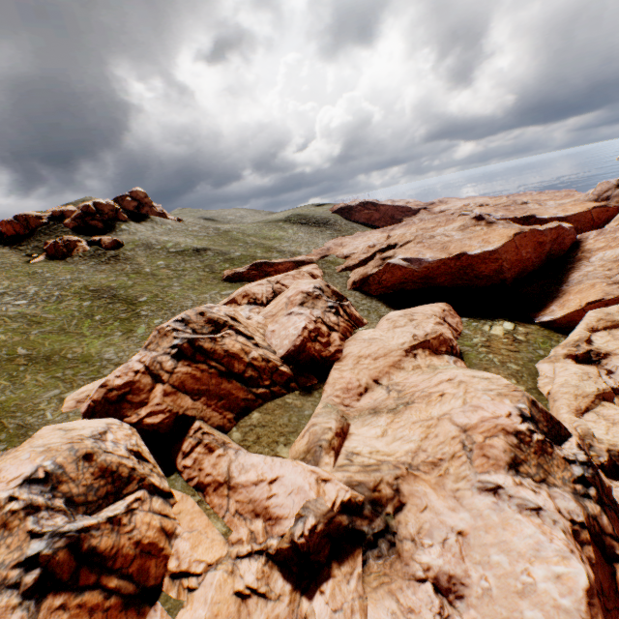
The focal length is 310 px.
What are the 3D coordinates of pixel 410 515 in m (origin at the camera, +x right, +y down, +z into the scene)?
(5.93, 12.06, 18.16)

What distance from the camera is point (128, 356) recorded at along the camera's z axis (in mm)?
33688

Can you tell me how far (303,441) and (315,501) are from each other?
17.6 ft

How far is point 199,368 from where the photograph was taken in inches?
1059

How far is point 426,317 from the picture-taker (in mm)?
37969

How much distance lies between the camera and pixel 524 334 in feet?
130

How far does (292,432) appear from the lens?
25562 mm

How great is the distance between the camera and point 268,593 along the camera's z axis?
52.7 feet

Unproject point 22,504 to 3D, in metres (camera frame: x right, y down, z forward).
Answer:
(-13.49, 9.17, 14.56)

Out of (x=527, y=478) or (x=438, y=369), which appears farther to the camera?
(x=438, y=369)

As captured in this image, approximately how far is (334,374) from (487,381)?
13481 mm

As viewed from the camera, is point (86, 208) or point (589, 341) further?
point (86, 208)

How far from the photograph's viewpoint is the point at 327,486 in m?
19.1

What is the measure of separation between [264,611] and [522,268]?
56093 mm

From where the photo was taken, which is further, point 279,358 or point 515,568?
point 279,358

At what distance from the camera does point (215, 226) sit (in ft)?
260

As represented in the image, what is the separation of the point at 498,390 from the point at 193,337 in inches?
986

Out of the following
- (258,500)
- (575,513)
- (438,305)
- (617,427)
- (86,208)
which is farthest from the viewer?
(86,208)

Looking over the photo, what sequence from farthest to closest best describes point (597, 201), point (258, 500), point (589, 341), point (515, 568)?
point (597, 201), point (589, 341), point (258, 500), point (515, 568)

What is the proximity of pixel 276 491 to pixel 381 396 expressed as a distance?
1240cm

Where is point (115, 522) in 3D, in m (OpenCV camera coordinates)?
(-10.01, 11.01, 15.98)

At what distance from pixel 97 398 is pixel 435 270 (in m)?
45.5

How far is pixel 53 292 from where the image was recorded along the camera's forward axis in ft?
148
